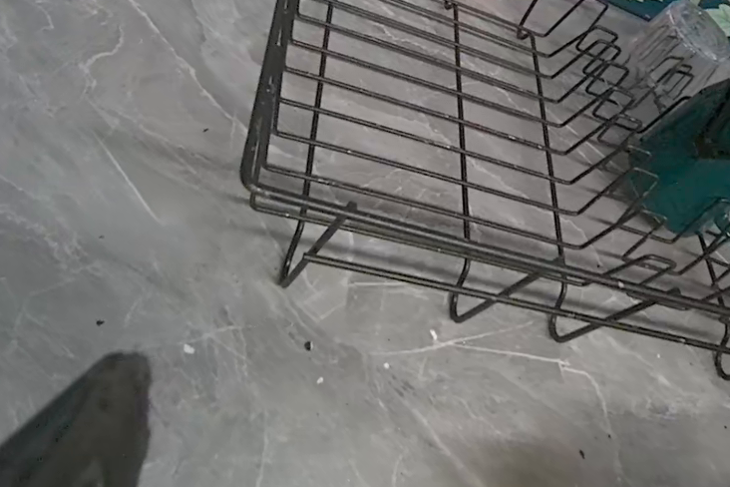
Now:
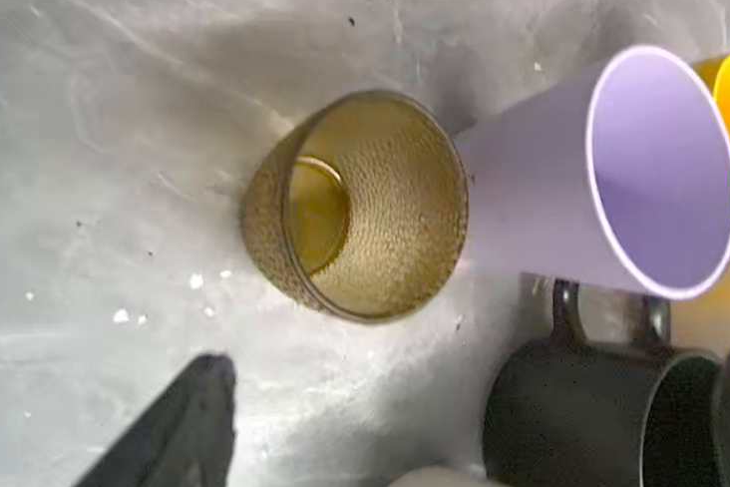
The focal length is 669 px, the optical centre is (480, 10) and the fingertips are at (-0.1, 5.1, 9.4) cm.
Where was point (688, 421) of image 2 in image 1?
out of view
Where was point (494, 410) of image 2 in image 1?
out of view
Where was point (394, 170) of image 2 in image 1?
out of view
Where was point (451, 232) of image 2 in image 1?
out of view
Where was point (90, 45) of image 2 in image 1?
[409, 437]
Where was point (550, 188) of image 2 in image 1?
out of view
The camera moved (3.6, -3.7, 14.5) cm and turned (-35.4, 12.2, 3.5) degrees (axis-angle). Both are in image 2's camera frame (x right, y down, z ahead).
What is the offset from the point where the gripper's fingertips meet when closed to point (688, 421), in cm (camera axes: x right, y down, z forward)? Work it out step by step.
In image 1: out of view, so can't triangulate
Estimated depth: about 30.4 cm
Right of the camera: about 9.6 cm
Down from the camera: about 17.5 cm
From the fingertips = (right, down, depth) - fingertips = (9.6, 17.5, 30.4) - (-0.1, 5.1, 9.4) = (9.7, 12.4, 21.0) cm
Would the fingertips close on that exact spot? no
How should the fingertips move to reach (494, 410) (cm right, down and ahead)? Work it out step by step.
In image 1: out of view, so can't triangulate
Estimated depth: about 31.8 cm
Right of the camera: about 0.7 cm
Down from the camera: about 17.8 cm
From the fingertips = (right, down, depth) - fingertips = (0.7, 17.8, 31.8) - (-0.1, 5.1, 9.4) = (0.8, 12.7, 22.4) cm
Would the fingertips close on that exact spot? no
